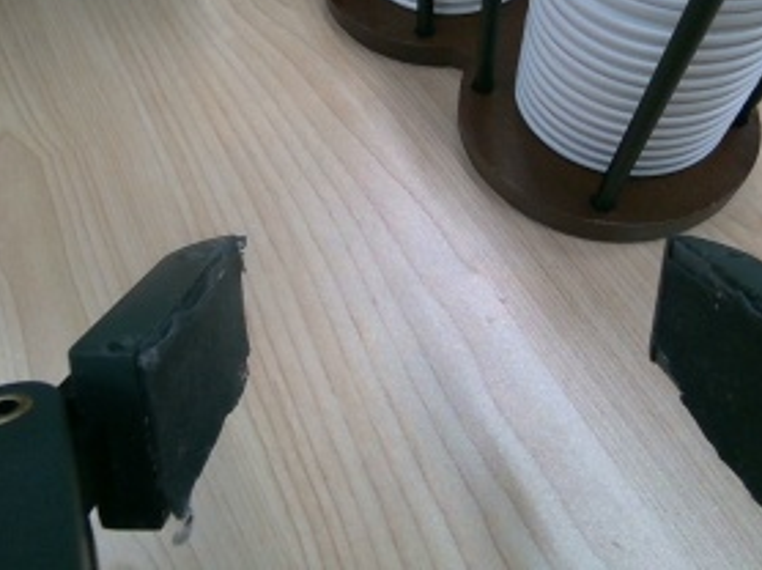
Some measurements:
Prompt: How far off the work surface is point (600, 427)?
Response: 0.000 metres

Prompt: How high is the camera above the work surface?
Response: 0.175 metres

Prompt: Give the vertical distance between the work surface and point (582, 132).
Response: 0.027 metres

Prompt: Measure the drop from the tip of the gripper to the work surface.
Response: 0.074 metres

